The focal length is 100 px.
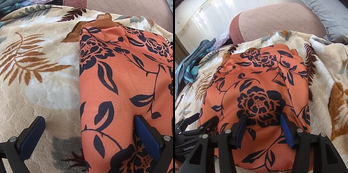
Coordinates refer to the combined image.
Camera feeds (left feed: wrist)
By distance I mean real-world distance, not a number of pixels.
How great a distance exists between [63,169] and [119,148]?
0.231 feet

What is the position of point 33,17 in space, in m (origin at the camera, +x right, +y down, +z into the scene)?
(-0.176, -0.226, 0.258)

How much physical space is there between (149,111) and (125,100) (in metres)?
0.039

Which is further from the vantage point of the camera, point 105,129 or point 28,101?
point 28,101

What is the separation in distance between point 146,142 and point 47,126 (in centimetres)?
11.0

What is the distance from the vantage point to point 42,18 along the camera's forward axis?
10.17 inches

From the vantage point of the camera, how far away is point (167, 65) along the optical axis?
0.133 meters

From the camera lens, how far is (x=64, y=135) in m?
0.113

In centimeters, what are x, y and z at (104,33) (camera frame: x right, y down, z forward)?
(3.2, -9.6, 16.9)

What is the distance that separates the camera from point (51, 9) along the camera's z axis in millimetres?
257

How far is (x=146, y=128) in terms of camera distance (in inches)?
3.08

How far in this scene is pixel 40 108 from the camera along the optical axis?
0.126m

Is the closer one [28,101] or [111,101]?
[111,101]

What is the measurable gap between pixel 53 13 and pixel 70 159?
36.4cm

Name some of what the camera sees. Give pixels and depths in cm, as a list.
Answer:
- brown ribbed cuff (104, 21): 16.6 cm

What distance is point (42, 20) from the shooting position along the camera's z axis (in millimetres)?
254

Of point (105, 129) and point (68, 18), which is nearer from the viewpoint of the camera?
point (105, 129)

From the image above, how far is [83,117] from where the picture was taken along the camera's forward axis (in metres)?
0.095
